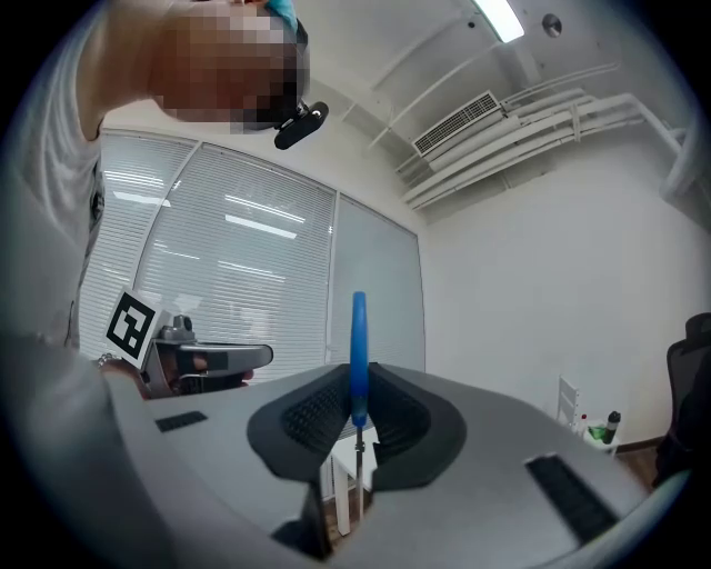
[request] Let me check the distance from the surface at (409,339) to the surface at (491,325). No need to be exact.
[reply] Just about 0.8 m.
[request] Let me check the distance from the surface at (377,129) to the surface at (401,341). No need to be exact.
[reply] I'd say 2.5 m.
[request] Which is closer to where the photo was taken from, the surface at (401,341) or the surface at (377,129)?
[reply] Should be the surface at (401,341).
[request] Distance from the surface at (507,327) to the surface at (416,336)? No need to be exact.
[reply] Just about 0.9 m.
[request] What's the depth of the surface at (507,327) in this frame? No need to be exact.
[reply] Maybe 1.2 m.
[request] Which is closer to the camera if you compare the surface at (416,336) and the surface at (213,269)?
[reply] Going with the surface at (213,269).
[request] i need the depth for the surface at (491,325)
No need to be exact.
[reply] 1.3 m from the camera.
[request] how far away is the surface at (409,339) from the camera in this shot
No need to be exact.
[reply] Approximately 1.5 m.
